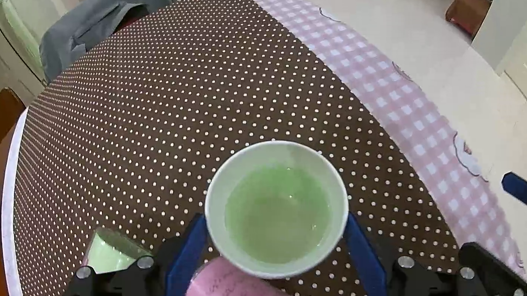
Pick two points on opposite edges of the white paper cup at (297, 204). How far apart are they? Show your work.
True size ≈ 7.2 cm
Edges: (207, 223), (346, 195)
Size in pixels = sqrt((346 - 207)^2 + (223 - 195)^2) = 142 px
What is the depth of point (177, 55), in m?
0.298
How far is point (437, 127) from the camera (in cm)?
21.9
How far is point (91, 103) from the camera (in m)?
0.277
